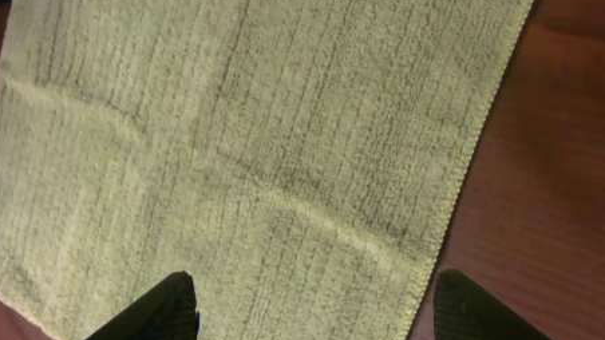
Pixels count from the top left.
How far into the scene is the spot at pixel (76, 186), counting from the camera (m)?
Answer: Around 0.271 metres.
How far into the scene is the spot at pixel (200, 336), counting from the camera (m)?
Answer: Around 0.238 metres.
How far into the scene is the spot at pixel (115, 224), counting from the camera (m)?
Answer: Around 0.259 metres.
How far into the scene is the spot at pixel (138, 220), counting from the camera (m)?
Answer: Around 0.252 metres.
How far into the scene is the spot at pixel (581, 169), counting from the camera (m)?
Answer: Around 0.163 metres.
